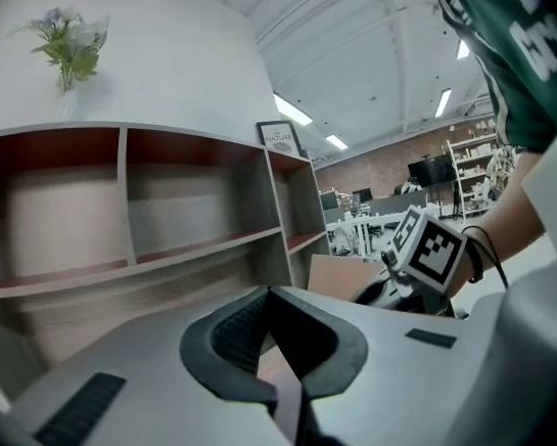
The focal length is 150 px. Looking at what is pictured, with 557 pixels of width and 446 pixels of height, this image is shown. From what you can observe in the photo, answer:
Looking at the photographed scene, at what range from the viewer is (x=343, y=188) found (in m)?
5.163

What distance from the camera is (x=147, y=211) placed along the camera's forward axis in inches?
10.68

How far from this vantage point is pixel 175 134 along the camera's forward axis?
0.222 metres

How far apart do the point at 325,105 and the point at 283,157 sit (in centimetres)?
310.8

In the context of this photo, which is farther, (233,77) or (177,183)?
(233,77)

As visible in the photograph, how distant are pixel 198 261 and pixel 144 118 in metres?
0.402

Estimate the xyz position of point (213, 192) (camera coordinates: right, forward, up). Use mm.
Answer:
(-183, 404, 84)

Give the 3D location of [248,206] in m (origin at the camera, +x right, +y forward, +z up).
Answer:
(-0.090, 0.461, 0.051)

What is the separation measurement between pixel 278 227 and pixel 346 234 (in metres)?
3.099

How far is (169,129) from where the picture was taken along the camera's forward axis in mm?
208

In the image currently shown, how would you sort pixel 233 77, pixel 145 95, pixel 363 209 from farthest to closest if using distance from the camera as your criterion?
pixel 363 209 > pixel 233 77 > pixel 145 95

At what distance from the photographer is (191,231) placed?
0.346m

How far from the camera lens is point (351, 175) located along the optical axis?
16.281 ft

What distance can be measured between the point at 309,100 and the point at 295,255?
296.2 cm

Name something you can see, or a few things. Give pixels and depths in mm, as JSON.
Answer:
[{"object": "folder", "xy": [344, 274], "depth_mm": 387}]

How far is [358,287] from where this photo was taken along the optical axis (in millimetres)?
356

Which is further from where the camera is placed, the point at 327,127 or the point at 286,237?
the point at 327,127

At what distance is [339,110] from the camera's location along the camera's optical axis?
2.760 m
